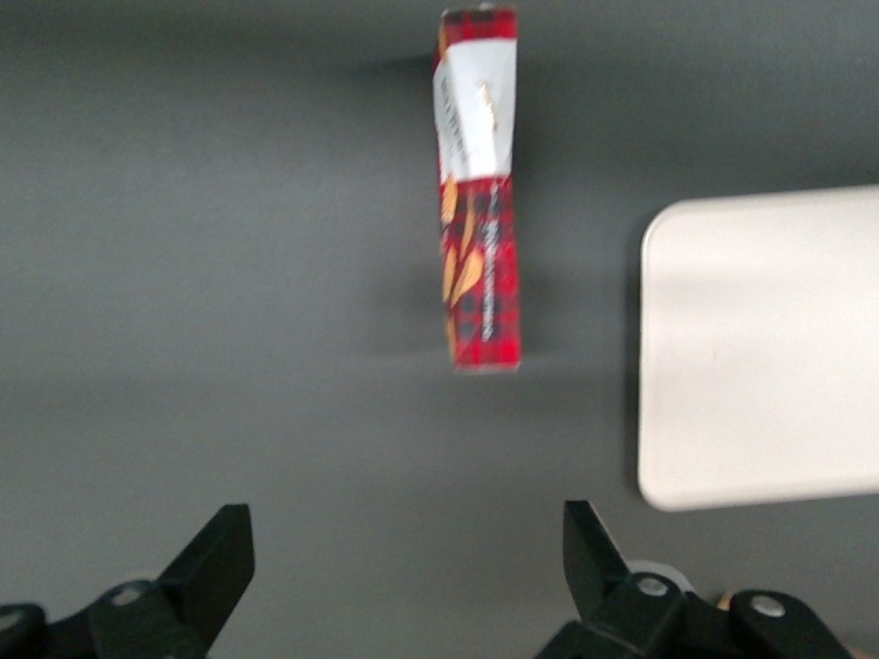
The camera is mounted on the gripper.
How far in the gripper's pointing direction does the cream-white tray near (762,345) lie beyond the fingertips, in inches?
11.2
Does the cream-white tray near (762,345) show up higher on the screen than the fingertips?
yes
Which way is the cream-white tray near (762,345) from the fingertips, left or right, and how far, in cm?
right by 28.3
